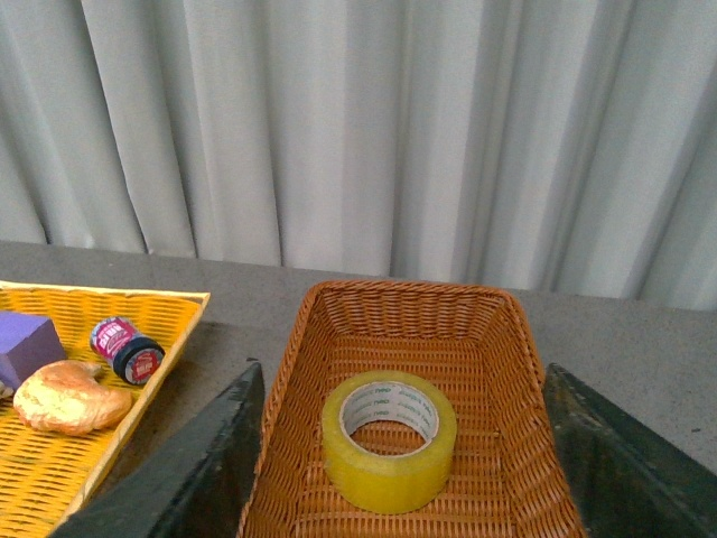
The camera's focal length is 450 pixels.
Question: Going by depth from the camera, is the tape at (389, 441) the nearer one relative to the brown wicker basket at (326, 337)?
(A) No (B) Yes
Answer: B

Question: Depth reading at the spot at (45, 462)?
(A) 181.3 cm (B) 83.8 cm (C) 17.9 cm (D) 38.7 cm
Answer: D

Question: The spot at (336, 58) is how far from the camera?
(A) 52.4 cm (B) 30.8 cm (C) 18.1 cm
Answer: A

Question: Work out which of the spot at (132, 309) and the spot at (505, 467) is closer to the camera.
(A) the spot at (132, 309) (B) the spot at (505, 467)
Answer: B

Question: which of the spot at (366, 328) and the spot at (578, 488) does the camera see from farther away
(A) the spot at (578, 488) (B) the spot at (366, 328)
Answer: B

Question: How far away does the spot at (59, 110) sit from the point where this was shot?
(A) 59.6 cm (B) 109.0 cm
Answer: A

